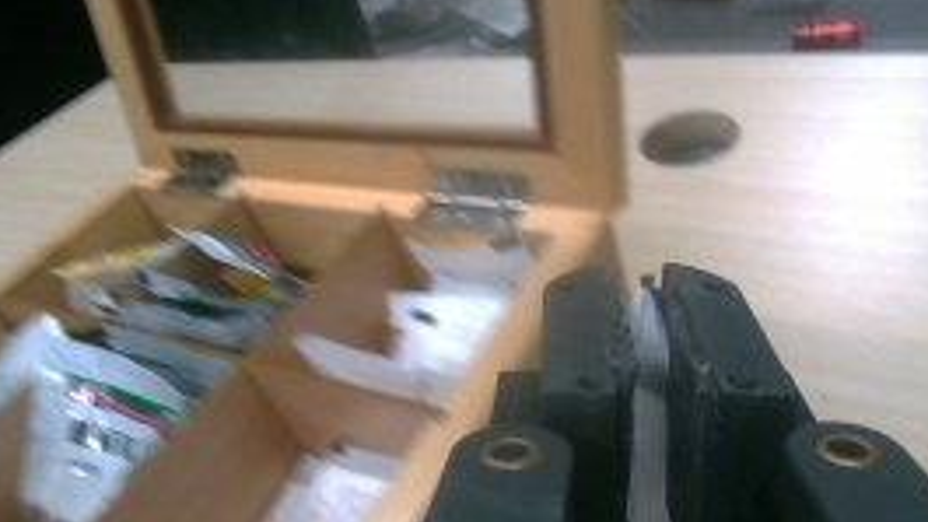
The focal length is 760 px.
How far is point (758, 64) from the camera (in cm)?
41.7
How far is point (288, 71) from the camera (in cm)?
29.3
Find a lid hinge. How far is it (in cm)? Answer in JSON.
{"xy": [478, 197], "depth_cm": 24.7}
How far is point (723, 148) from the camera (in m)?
0.366
